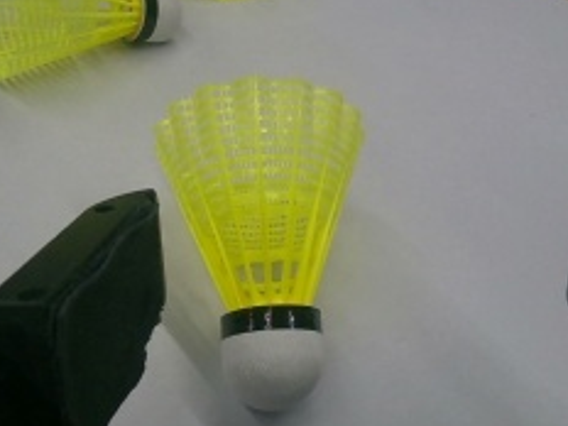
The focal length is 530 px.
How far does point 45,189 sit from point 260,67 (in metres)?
0.113

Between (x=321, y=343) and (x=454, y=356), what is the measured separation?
0.172ft

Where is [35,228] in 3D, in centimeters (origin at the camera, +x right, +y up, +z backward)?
(-7.7, -0.5, -17.1)

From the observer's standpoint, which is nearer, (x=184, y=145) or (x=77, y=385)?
(x=77, y=385)

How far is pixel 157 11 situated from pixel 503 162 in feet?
0.543

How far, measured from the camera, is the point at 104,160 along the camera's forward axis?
0.194 m

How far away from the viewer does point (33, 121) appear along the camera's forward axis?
20.1 centimetres

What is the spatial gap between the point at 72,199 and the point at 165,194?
0.030 meters

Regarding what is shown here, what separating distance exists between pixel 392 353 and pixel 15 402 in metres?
0.116

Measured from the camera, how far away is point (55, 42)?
0.687 feet

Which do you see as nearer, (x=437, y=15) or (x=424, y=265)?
(x=424, y=265)

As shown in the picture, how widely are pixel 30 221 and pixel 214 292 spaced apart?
62 millimetres

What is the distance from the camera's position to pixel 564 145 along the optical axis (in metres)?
0.249

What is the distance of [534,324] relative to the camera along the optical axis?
177 mm

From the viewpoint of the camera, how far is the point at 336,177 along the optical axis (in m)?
0.148

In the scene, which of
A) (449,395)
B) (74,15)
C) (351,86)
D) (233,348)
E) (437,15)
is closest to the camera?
(233,348)

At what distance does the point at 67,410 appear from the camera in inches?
2.67

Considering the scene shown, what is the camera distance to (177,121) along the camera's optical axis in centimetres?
14.5

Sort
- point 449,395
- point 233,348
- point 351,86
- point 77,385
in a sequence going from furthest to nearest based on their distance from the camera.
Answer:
point 351,86 → point 449,395 → point 233,348 → point 77,385

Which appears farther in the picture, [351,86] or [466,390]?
[351,86]

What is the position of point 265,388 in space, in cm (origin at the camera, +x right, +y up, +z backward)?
(-0.4, -4.2, -13.1)

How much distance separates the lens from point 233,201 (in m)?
0.142

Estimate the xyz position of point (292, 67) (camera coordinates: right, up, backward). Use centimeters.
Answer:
(0.4, 7.0, -25.2)
